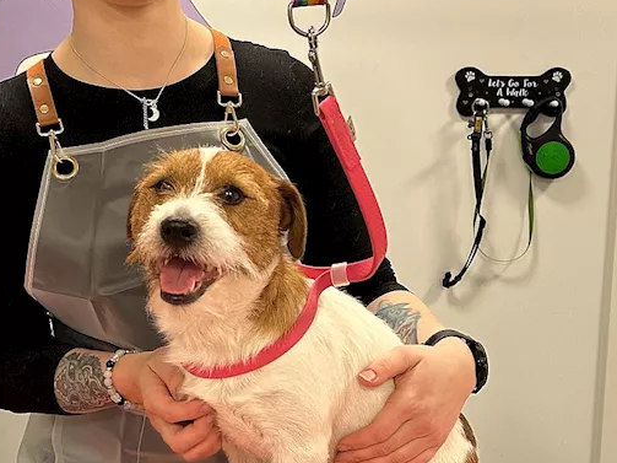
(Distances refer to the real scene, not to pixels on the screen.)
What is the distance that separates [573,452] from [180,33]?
148cm

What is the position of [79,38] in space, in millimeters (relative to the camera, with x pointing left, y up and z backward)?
(332, 278, -1216)

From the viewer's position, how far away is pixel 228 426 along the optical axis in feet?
3.48

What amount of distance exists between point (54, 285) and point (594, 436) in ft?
4.76

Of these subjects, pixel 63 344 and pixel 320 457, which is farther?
pixel 63 344

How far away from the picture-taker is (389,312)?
4.09ft

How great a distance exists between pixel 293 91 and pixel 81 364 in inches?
19.8

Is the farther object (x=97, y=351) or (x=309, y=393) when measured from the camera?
(x=97, y=351)

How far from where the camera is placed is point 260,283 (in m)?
0.98

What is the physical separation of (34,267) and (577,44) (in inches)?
53.0

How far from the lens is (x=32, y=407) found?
49.4 inches

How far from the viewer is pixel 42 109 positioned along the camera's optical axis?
1190 millimetres

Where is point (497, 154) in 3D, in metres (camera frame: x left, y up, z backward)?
(-0.44, 0.18, -2.04)

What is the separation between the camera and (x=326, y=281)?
1061mm

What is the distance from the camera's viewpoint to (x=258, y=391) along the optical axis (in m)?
1.00

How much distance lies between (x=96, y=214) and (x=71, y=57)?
0.23 metres

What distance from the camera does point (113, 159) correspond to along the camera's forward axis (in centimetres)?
118

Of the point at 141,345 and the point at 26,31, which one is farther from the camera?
the point at 26,31

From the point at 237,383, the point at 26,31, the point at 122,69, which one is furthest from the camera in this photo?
the point at 26,31

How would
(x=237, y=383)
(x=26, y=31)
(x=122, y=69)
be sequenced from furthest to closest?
(x=26, y=31) > (x=122, y=69) > (x=237, y=383)

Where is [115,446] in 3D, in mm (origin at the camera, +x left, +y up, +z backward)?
(313, -346, -1405)

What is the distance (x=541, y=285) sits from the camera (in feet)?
6.87

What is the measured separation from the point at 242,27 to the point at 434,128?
502 millimetres
